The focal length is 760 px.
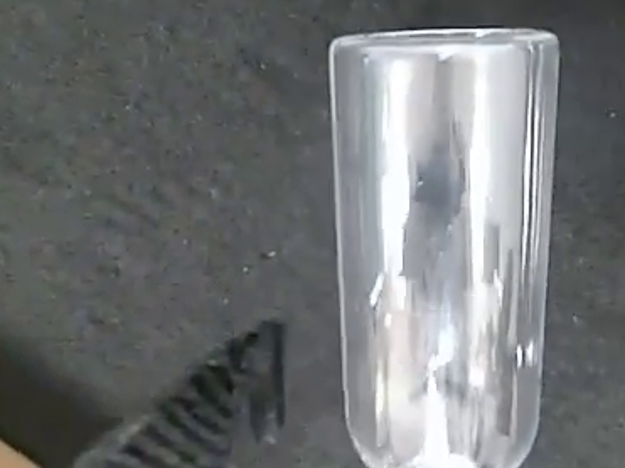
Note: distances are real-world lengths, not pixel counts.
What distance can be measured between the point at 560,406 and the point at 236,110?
0.101 m

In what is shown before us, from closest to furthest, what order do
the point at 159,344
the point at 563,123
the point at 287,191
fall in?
the point at 563,123 < the point at 287,191 < the point at 159,344

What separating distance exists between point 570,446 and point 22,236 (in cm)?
14.9

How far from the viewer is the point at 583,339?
0.547 feet

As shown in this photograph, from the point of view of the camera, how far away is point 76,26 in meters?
0.184

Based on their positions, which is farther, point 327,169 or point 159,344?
point 159,344

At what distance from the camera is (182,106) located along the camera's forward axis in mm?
182

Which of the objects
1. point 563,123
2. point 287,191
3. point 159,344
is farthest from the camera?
point 159,344

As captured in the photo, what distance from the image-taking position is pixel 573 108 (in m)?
0.153

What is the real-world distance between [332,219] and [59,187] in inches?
2.87

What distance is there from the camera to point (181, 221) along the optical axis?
19.1 cm

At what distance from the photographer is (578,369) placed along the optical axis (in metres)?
0.169

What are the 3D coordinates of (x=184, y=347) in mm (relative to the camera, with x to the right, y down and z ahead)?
(-34, 30, 203)

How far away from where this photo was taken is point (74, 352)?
0.707 ft

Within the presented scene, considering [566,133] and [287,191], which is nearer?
[566,133]

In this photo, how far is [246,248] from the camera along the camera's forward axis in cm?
18.8

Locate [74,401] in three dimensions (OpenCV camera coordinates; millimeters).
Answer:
(-67, 48, 221)

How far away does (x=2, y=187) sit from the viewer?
8.11 inches

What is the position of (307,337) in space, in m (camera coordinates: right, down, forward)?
(-0.001, 0.026, 0.190)

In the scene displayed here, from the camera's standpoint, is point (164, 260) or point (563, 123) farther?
point (164, 260)

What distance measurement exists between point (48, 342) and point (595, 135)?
154 mm

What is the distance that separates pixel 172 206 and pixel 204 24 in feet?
0.147
